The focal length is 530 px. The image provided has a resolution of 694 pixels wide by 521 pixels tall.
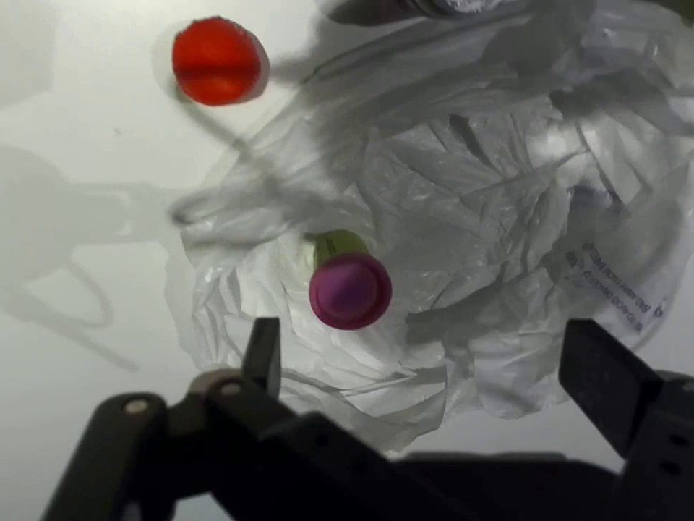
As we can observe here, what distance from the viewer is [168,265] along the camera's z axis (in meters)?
0.357

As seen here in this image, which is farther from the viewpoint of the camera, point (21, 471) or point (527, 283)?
point (21, 471)

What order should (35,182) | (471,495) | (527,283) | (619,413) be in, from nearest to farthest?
(471,495) < (619,413) < (35,182) < (527,283)

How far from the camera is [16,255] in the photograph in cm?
34.0

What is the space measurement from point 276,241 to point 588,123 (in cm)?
20.5

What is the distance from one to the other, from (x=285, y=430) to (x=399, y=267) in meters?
0.279

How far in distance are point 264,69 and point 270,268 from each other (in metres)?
0.128

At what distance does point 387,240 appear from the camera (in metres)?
0.358

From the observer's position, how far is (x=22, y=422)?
0.408 metres

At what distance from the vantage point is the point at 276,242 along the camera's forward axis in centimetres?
35.1

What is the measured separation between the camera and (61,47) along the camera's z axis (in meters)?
0.285

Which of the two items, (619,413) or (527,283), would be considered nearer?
(619,413)

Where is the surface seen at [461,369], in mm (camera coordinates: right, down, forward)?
(80, 76, 375)

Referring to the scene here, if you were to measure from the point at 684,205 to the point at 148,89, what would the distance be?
330 millimetres

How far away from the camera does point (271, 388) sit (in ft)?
0.438

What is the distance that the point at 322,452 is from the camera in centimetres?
8.8

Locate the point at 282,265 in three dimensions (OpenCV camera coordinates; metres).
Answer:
(-0.044, 0.003, 0.361)

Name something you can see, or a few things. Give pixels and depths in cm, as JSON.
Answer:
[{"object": "purple-lidded pot", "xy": [350, 291], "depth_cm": 32.0}]
